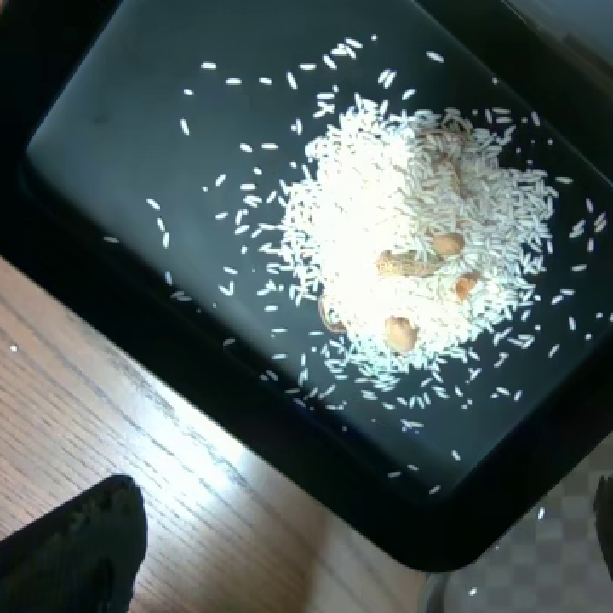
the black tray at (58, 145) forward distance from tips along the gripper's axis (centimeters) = 17.3
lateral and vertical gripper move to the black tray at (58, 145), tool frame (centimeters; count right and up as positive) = [-13.3, 3.1]
